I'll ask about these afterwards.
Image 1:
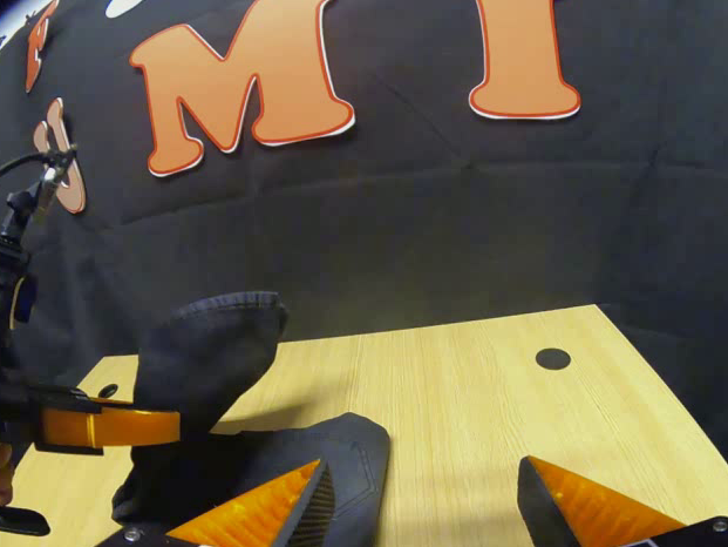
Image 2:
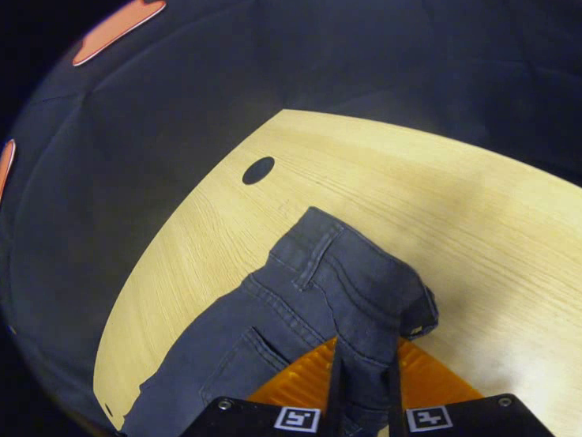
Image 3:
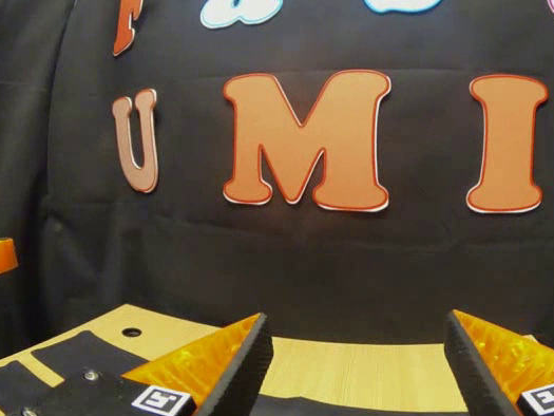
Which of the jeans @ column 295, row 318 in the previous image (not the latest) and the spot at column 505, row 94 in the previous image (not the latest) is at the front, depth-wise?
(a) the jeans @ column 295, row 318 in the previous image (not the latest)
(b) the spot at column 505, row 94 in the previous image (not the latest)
(a)

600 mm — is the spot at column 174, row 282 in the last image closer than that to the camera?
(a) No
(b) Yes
(a)

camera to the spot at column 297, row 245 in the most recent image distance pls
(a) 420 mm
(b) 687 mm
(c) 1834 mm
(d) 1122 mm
(b)

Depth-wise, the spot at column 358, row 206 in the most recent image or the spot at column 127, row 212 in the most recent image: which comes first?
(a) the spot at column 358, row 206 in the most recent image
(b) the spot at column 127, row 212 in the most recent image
(a)

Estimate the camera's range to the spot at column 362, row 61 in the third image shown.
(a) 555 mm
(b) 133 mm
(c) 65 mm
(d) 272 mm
(a)

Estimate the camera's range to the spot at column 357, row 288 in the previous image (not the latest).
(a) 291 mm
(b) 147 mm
(b)

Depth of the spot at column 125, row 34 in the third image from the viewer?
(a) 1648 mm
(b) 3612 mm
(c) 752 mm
(c)

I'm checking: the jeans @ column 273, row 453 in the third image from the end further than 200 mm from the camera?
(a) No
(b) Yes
(b)

